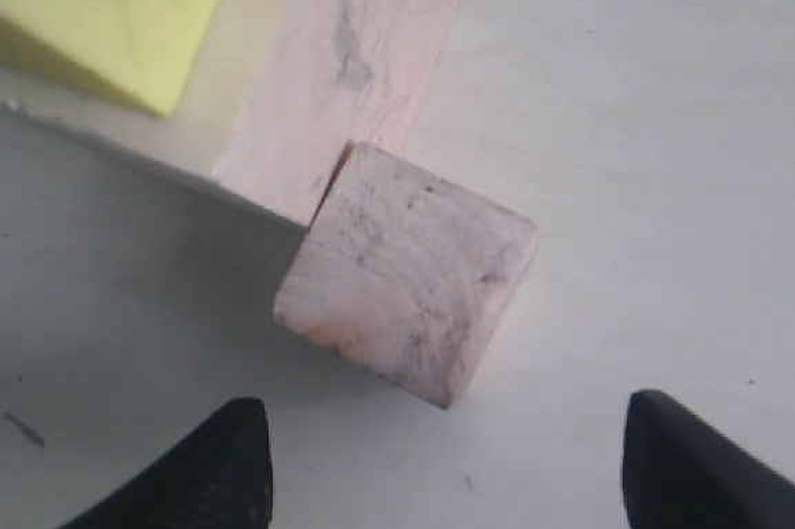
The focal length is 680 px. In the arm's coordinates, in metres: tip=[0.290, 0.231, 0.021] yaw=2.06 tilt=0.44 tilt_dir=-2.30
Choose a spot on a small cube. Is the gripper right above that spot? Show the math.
Small cube: at (405, 274)
Going straight down, the gripper lands at: (469, 406)
Gap right in the image ≈ -0.009 m
Gap up in the image ≈ 0.030 m
Image right, in the arm's axes = (cos(yaw), sin(yaw)) = (cos(2.06), sin(2.06)) = (-0.470, 0.883)
Image up, in the arm's axes = (-sin(yaw), cos(yaw)) = (-0.883, -0.470)
Move = gap right × image right + gap up × image up = -0.009 × (-0.470, 0.883) + 0.030 × (-0.883, -0.470) = (-0.022, -0.022) m
Goal = tip + move = (0.290, 0.231) + (-0.022, -0.022) = (0.268, 0.209) m
Distance to move = √((-0.022)² + (-0.022)²) = 0.031 m
Lined up (within 0.02 m)? 0.031 ≥ 0.02, so no
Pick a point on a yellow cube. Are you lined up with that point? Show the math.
Yellow cube: at (105, 24)
Going straight down, the gripper lands at: (469, 406)
Gap right in the image ≈ -0.033 m
Gap up in the image ≈ 0.056 m
Image right, in the arm's axes = (cos(yaw), sin(yaw)) = (cos(2.06), sin(2.06)) = (-0.470, 0.883)
Image up, in the arm's axes = (-sin(yaw), cos(yaw)) = (-0.883, -0.470)
Move = gap right × image right + gap up × image up = -0.033 × (-0.470, 0.883) + 0.056 × (-0.883, -0.470) = (-0.034, -0.055) m
Goal = tip + move = (0.290, 0.231) + (-0.034, -0.055) = (0.256, 0.176) m
Distance to move = √((-0.034)² + (-0.055)²) = 0.065 m
Lined up (within 0.02 m)? 0.065 ≥ 0.02, so no
